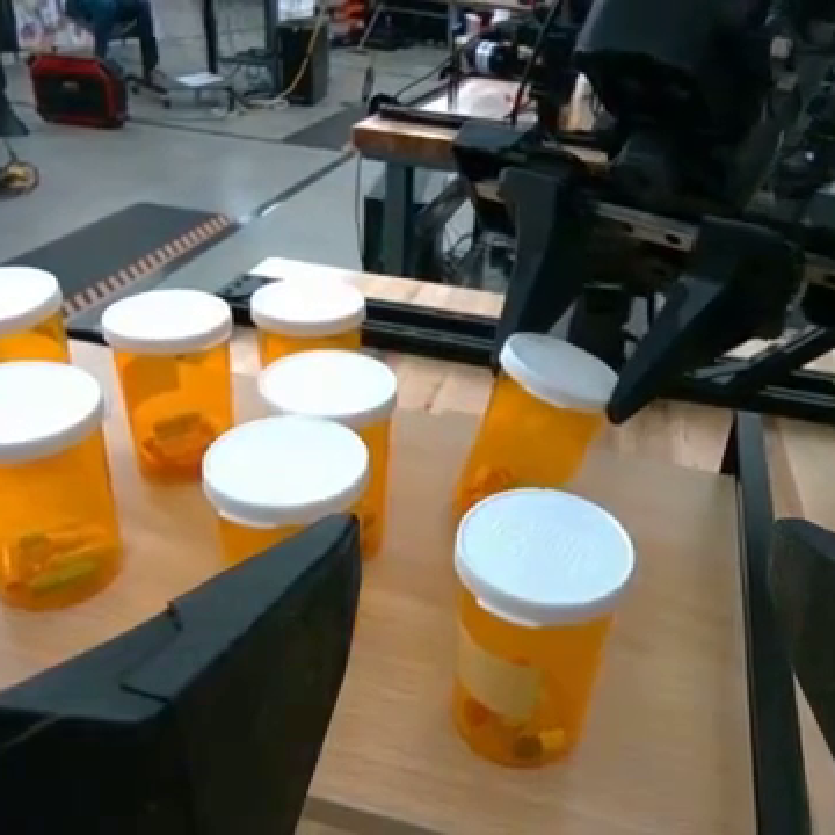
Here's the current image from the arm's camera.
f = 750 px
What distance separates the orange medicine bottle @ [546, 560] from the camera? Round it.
19 centimetres

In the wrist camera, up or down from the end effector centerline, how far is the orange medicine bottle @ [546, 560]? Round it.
down 4 centimetres

